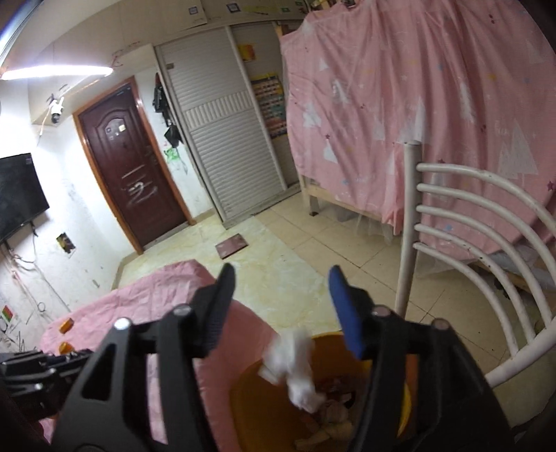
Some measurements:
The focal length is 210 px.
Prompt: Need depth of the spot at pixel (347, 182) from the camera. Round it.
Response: 125 cm

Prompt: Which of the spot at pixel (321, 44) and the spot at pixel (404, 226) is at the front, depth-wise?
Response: the spot at pixel (404, 226)

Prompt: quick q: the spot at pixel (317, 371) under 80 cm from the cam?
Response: yes

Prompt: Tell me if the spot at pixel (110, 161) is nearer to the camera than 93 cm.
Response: no

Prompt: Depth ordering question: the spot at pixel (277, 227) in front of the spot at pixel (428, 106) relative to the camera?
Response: no

